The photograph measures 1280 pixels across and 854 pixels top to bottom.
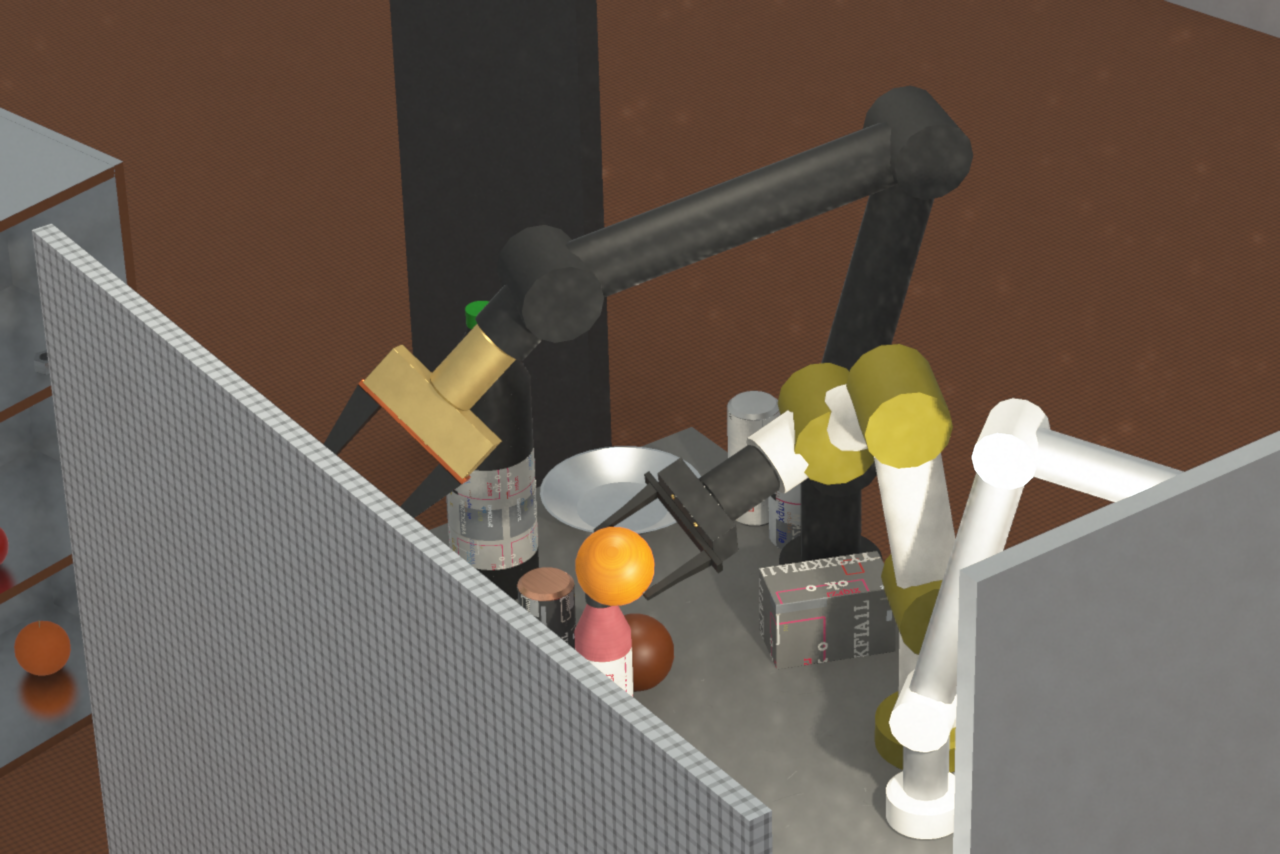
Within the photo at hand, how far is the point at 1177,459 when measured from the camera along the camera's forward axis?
5.67 meters

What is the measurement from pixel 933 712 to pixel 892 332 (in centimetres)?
43.5

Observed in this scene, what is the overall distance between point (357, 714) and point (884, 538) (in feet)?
7.84

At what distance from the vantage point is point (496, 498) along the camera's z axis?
145.48 inches

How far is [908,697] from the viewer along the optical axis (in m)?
3.36

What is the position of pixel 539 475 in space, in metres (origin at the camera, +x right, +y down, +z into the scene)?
(-0.145, 0.070, 5.490)

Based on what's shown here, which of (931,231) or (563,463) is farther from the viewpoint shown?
(931,231)

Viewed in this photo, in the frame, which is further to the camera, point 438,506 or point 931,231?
point 931,231

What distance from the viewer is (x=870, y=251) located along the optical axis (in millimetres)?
3568

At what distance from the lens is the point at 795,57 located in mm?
6851

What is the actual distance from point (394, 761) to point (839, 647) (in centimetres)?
63.6

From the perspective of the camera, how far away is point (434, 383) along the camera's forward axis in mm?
3493

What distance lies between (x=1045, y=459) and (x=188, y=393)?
2.412 feet

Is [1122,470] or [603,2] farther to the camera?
[603,2]

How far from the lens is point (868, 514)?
556.2 cm

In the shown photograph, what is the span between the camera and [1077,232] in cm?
627.1

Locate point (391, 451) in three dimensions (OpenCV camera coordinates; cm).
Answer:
(-37.5, 3.7, 574.4)

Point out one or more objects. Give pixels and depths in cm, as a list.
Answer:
- plate (606, 488): 392.6 cm
